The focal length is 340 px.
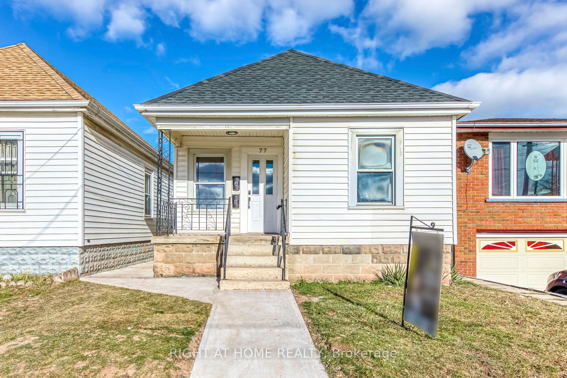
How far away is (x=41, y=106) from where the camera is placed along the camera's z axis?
22.8 ft

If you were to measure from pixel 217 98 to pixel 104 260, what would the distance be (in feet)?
15.8

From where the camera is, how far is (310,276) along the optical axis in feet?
22.7

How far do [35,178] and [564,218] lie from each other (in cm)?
1240

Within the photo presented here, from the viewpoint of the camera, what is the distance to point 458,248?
28.5 ft

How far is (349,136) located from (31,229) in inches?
265

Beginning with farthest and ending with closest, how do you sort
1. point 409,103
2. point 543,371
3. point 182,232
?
point 182,232, point 409,103, point 543,371

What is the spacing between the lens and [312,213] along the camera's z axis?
6.98 meters

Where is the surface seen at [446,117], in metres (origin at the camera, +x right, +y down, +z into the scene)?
(3.38, -1.49, 7.10)

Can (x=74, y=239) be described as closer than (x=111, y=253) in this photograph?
Yes

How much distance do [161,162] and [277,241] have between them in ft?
10.0

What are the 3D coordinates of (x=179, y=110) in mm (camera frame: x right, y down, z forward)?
(-2091, -1575, 6902)

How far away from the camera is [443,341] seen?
3793 mm

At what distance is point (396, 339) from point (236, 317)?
77.6 inches

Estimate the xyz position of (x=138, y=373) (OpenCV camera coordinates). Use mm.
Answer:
(-1277, 1622, 3021)

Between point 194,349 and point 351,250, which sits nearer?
point 194,349

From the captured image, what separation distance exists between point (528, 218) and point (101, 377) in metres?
9.73

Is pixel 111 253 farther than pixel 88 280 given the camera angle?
Yes

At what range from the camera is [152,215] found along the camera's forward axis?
12.0m

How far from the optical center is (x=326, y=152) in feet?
23.1

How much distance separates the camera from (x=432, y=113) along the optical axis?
696cm

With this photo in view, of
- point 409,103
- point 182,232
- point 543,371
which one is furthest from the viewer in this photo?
point 182,232

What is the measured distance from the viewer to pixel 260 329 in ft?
13.4
